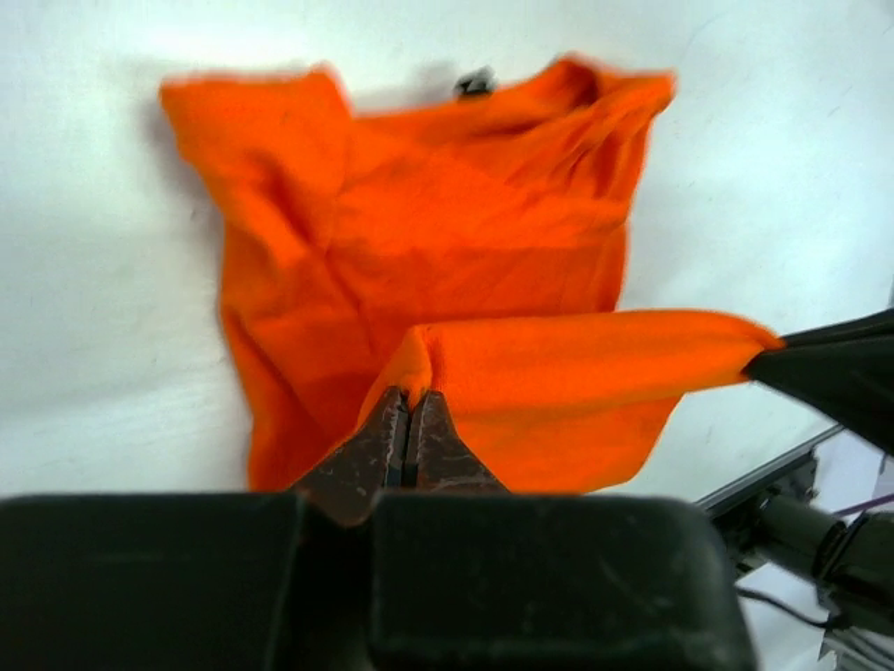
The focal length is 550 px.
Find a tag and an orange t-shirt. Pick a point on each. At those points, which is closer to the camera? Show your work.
Tag: pixel (475, 83), depth ≈ 21.6 cm
Orange t-shirt: pixel (482, 231), depth ≈ 24.9 cm
Compare the depths: 21.6 < 24.9
Answer: tag
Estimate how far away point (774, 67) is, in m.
0.366
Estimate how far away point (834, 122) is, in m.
0.425
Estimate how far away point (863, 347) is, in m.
0.217
